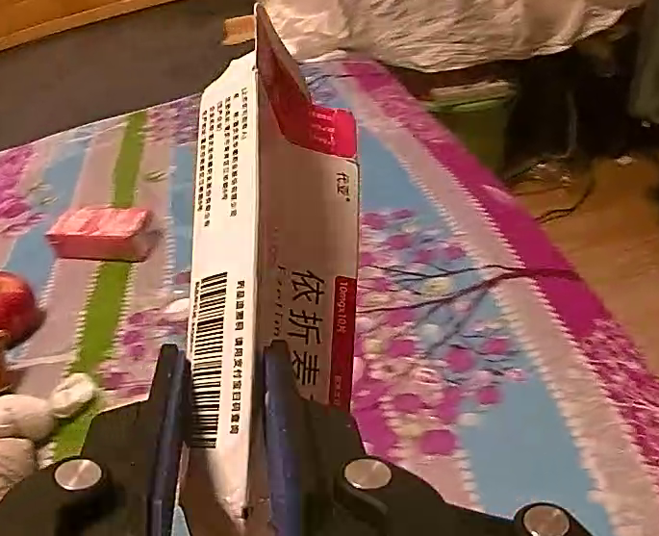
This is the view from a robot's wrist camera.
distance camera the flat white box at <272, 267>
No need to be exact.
That's 13 centimeters.
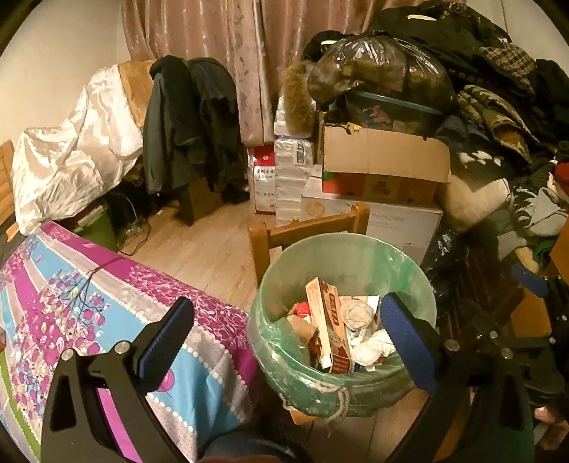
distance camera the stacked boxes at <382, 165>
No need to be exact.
That's 56 centimeters.
